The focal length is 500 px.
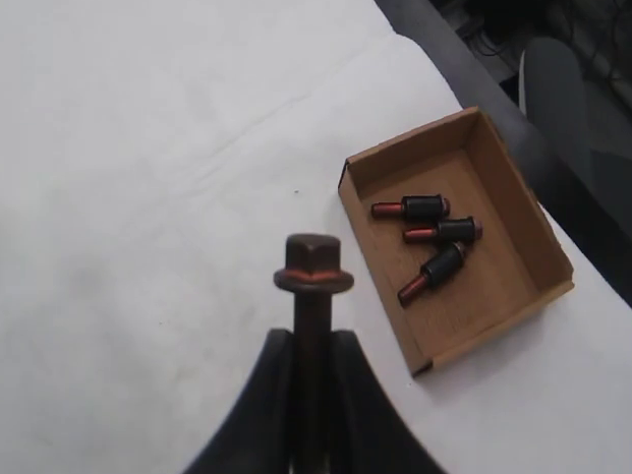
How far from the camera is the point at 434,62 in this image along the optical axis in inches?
15.96

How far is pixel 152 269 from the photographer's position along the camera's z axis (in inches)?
13.53

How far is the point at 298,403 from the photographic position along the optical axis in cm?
11.1

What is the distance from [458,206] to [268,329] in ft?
0.530

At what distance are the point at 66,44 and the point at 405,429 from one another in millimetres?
401

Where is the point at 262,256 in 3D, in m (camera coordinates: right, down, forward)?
(-0.036, 0.013, 0.348)

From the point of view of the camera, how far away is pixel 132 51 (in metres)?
0.383

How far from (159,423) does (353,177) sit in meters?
0.197

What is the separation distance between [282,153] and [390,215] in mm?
89

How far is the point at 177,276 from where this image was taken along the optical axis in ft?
1.124

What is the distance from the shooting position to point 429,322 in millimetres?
350

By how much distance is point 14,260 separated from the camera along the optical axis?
0.345 m

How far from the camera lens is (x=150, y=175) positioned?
1.168ft

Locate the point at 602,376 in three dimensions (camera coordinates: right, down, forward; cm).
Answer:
(19.3, 9.4, 35.3)

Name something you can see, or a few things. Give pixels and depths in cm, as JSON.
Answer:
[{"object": "cardboard box", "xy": [497, 330], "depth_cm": 31.0}, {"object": "copper-coloured bolt", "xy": [311, 288], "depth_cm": 11.2}]
